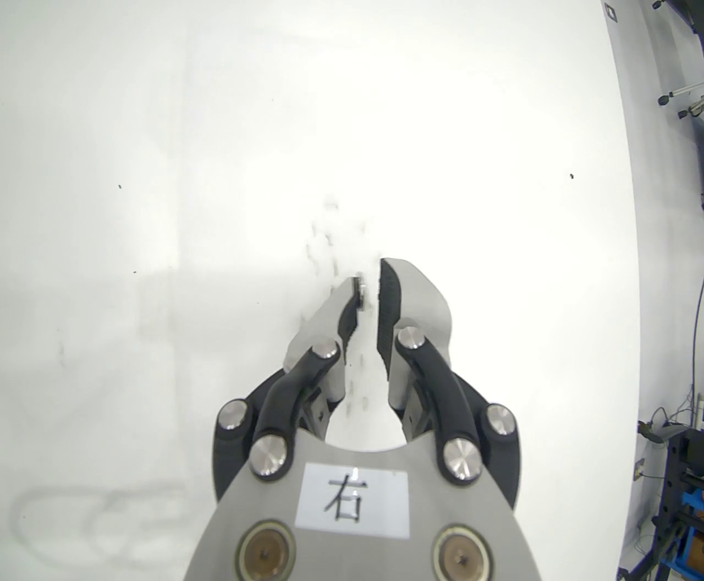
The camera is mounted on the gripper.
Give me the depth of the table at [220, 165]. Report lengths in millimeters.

129 millimeters

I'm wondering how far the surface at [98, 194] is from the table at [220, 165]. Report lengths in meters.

0.058 meters

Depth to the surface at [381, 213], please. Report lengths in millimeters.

152 millimeters

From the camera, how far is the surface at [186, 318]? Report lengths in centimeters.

12.3 centimeters

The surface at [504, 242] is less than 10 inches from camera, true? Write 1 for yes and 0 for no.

1

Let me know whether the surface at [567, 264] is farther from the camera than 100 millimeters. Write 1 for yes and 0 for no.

1

